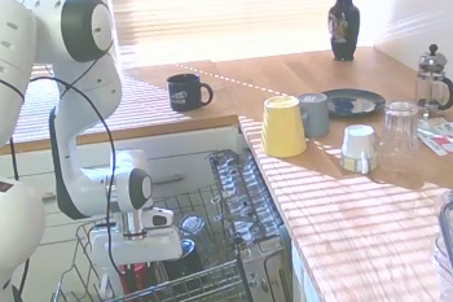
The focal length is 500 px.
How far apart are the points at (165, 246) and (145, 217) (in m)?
0.08
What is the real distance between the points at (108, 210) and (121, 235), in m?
0.12
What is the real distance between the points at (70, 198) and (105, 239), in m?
0.17
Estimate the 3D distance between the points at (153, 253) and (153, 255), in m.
0.006
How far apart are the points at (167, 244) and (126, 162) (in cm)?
21.5
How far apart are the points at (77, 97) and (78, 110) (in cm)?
2.7
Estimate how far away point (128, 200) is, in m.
1.01
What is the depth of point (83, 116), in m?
0.90
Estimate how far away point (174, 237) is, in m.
1.13
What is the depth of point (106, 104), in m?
0.90
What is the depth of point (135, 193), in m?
1.01
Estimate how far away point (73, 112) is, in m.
0.90
